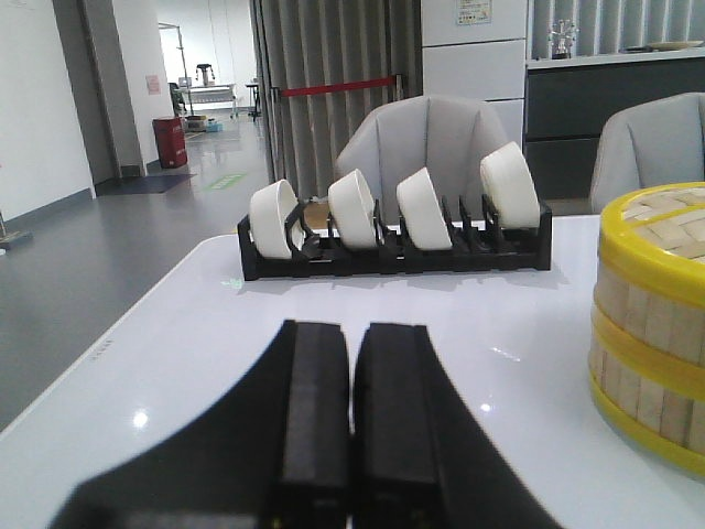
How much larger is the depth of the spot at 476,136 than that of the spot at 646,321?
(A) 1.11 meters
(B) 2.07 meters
A
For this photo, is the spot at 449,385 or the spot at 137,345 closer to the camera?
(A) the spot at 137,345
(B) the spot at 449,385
B
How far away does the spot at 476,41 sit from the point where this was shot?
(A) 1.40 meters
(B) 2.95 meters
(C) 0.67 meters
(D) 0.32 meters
B
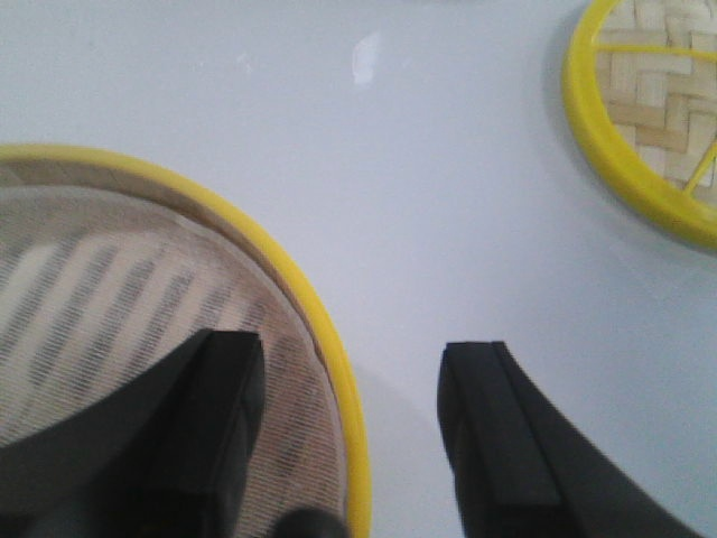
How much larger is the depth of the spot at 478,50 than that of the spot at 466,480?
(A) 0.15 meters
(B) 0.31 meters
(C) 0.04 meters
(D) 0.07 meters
B
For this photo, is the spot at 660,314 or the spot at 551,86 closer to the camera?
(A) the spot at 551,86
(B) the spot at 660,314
B
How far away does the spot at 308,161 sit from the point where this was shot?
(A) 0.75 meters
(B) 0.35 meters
B
